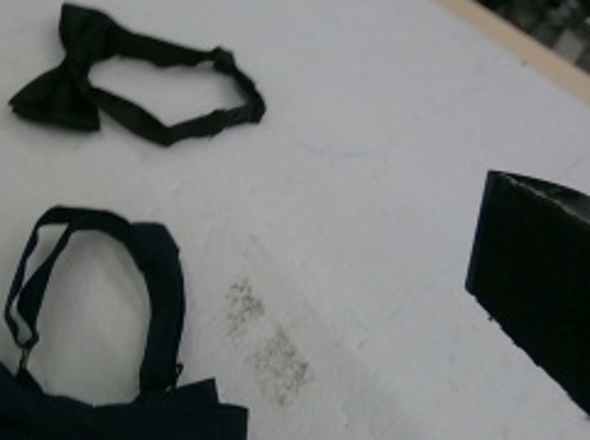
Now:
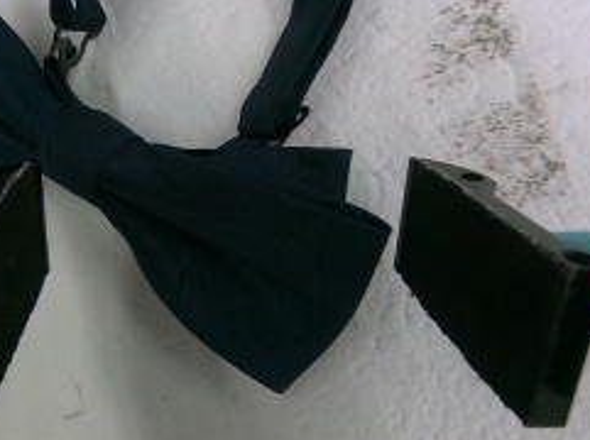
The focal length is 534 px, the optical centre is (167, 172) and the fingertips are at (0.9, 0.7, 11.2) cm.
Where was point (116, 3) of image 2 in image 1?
[41, 325]
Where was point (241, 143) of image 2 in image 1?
[149, 393]
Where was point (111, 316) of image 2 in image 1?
out of view
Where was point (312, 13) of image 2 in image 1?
[165, 311]
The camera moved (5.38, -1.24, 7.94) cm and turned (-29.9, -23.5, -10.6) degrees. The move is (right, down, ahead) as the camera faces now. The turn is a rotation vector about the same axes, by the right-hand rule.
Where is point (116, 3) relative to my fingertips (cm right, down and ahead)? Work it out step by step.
Match in image 1: (41, 325)
Lens distortion: small
With the camera's turn undone = (41, 325) rotated by (29.9, 23.5, 10.6) degrees = (268, 32)
Disparity in x = 268 - 116 = 152 px
Pixels from centre = 268 - 167 = 101 px
Depth = (focal length * move right - pixels from centre * move ahead) / disparity = (534 * 5.38 - 101 * 7.94) / 152 = (2872.92 - 801.94) / 152 = 2070.98 / 152 = 13.6 cm
Right of the camera = (x - centre x) * depth / focal length = (116 - 167) * 13.6 / 534 = -1.3 cm
Down from the camera = (y - centre y) * depth / focal length = (3 - 172) * 13.6 / 534 = -4.3 cm
From the fingertips = (right, down, depth) - fingertips = (-1.3, -4.3, 13.6) - (0.9, 0.7, 11.2) = (-2.2, -5.0, 2.4) cm
Is that point where the fingertips would close? no
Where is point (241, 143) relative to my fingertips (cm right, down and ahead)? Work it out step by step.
Match in image 1: (149, 393)
Lens distortion: small
With the camera's turn undone = (149, 393) rotated by (29.9, 23.5, 10.6) degrees = (360, 119)
Disparity in x = 360 - 241 = 119 px
Pixels from centre = 360 - 167 = 193 px
Depth = (focal length * move right - pixels from centre * move ahead) / disparity = (534 * 5.38 - 193 * 7.94) / 119 = (2872.92 - 1532.42) / 119 = 1340.5 / 119 = 11.3 cm
Right of the camera = (x - centre x) * depth / focal length = (241 - 167) * 11.3 / 534 = 1.6 cm
Down from the camera = (y - centre y) * depth / focal length = (143 - 172) * 11.3 / 534 = -0.6 cm
From the fingertips = (right, down, depth) - fingertips = (1.6, -0.6, 11.3) - (0.9, 0.7, 11.2) = (0.7, -1.3, 0.1) cm
Is that point where the fingertips would close? maybe
